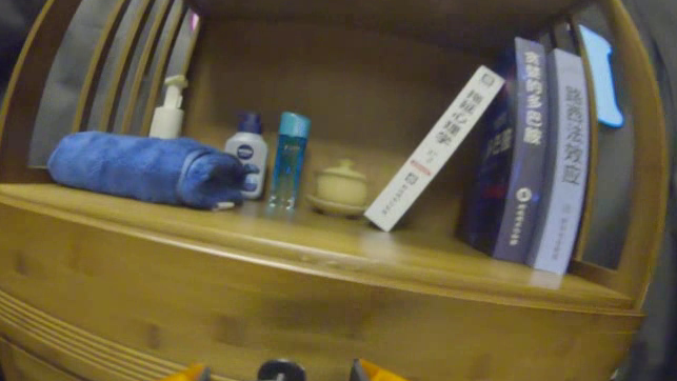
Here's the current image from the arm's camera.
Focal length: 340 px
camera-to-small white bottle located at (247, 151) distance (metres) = 0.456
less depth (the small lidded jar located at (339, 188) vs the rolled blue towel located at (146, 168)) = rolled blue towel
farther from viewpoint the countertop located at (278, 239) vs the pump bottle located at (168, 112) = pump bottle
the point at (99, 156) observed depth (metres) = 0.240
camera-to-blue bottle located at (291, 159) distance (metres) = 0.450
